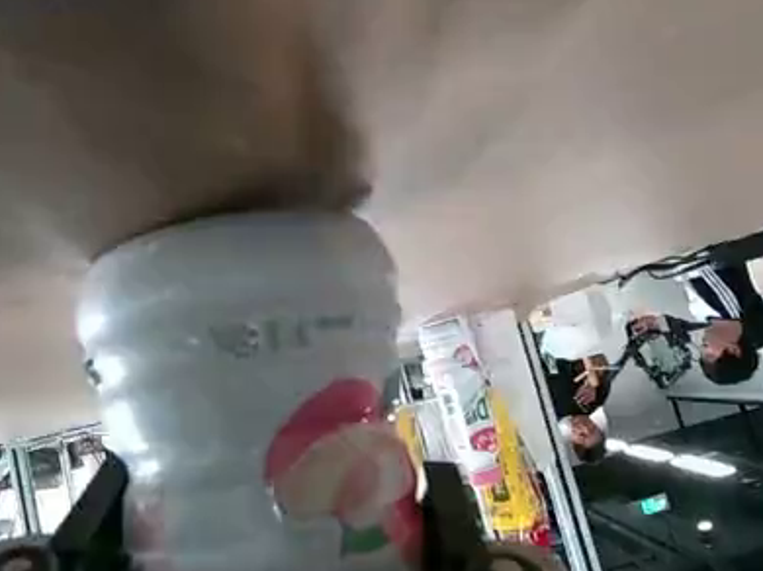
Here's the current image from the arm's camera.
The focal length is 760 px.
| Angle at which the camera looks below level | 6 degrees |
